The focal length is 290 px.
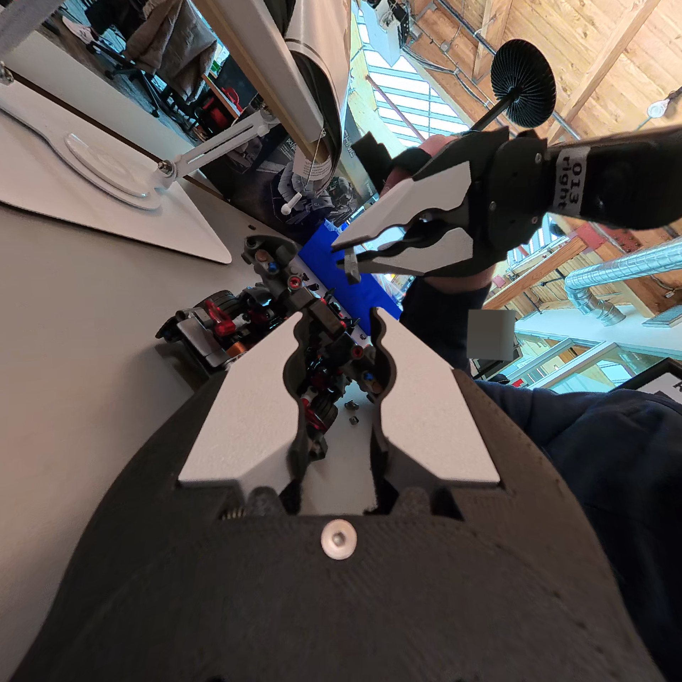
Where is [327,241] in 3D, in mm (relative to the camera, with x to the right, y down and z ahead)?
(-31, -227, 653)

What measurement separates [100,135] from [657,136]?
432mm

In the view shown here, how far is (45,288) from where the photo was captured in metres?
0.148

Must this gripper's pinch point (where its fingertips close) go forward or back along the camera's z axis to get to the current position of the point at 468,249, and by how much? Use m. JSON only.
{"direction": "forward", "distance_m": 0.058}

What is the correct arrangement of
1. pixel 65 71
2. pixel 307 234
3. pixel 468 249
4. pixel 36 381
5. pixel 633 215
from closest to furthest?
pixel 36 381 < pixel 633 215 < pixel 468 249 < pixel 65 71 < pixel 307 234

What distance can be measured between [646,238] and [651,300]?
725 millimetres

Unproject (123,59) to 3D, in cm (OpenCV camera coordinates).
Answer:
(-203.9, -263.8, 268.2)

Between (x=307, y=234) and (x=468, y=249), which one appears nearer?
(x=468, y=249)

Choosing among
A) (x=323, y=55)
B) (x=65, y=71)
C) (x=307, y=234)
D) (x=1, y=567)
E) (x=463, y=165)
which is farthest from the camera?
(x=307, y=234)

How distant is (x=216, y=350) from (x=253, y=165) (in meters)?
0.449

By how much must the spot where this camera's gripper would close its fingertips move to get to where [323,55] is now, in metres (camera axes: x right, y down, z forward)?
(-0.015, -0.219, 0.083)

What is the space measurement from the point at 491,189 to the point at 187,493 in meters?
0.230

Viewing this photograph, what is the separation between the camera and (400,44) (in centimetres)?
371.6

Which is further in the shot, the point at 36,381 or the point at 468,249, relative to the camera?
the point at 468,249

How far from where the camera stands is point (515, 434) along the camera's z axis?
72 millimetres

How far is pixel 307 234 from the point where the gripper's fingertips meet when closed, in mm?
673

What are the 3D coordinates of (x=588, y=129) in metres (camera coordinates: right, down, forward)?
(2.727, -2.335, 3.154)

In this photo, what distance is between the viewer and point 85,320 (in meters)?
0.154

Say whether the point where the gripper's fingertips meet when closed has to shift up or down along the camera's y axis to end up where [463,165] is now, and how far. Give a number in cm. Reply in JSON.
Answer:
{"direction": "up", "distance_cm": 9.7}

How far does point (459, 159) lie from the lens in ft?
0.596

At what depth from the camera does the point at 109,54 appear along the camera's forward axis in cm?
265.2

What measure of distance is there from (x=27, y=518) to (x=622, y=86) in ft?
14.325

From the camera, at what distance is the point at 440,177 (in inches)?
7.19

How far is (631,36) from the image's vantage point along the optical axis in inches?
88.72

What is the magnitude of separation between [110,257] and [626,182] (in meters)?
0.309

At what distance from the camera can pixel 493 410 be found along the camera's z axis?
0.258 feet

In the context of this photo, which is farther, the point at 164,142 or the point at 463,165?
the point at 164,142
